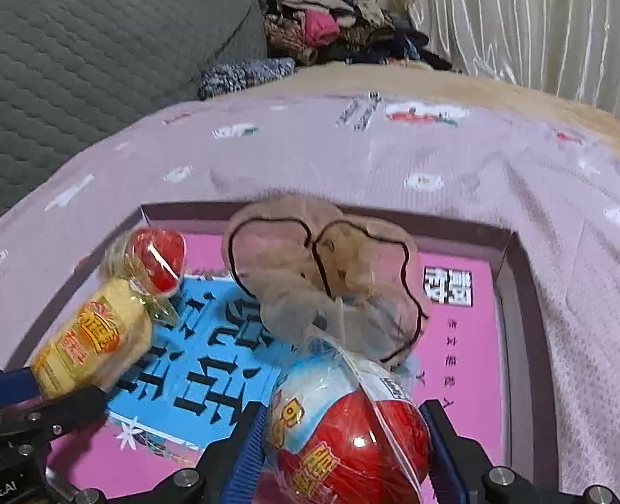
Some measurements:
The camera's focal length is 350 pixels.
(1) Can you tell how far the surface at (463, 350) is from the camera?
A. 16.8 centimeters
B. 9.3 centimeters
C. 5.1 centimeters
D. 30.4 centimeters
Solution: A.
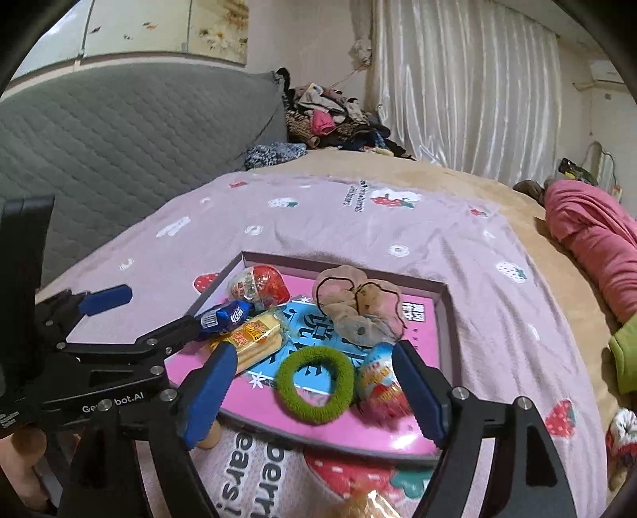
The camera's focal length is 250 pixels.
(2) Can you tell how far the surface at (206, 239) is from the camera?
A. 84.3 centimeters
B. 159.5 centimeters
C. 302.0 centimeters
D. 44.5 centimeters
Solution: D.
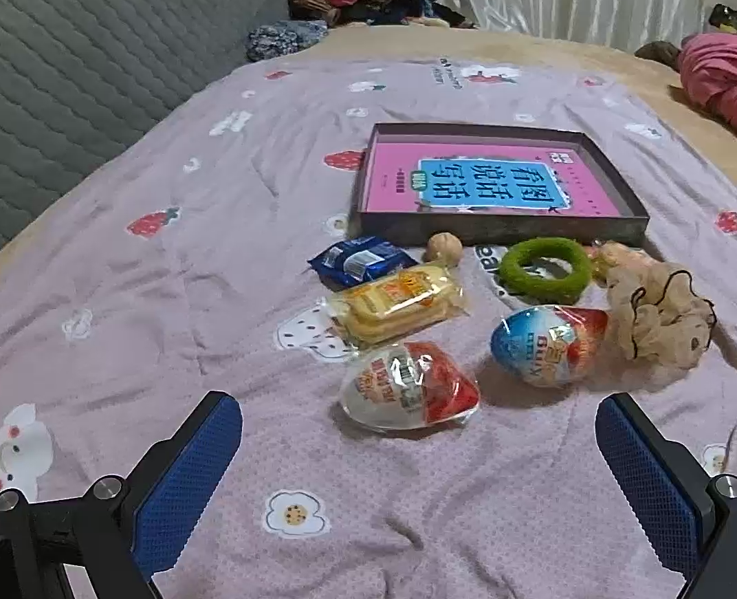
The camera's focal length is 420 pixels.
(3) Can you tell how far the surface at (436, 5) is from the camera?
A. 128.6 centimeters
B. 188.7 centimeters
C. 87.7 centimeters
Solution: B.
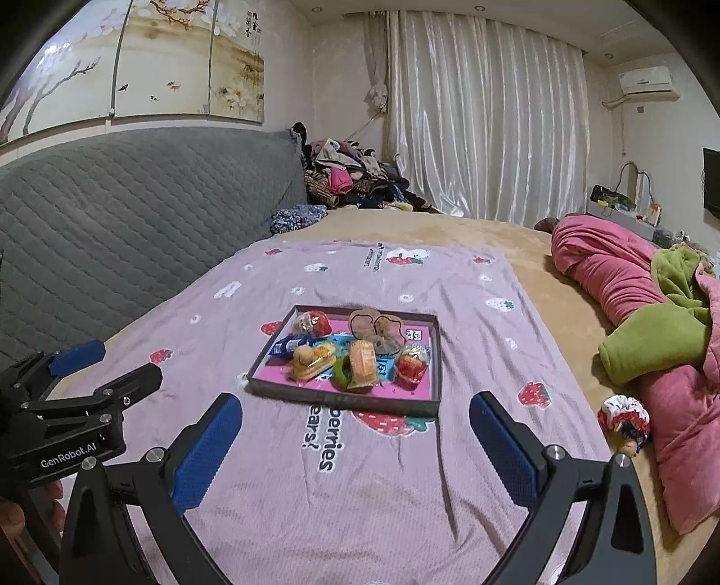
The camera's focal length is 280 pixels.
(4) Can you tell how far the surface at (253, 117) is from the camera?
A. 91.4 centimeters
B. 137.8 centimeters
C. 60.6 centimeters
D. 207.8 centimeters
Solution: B.
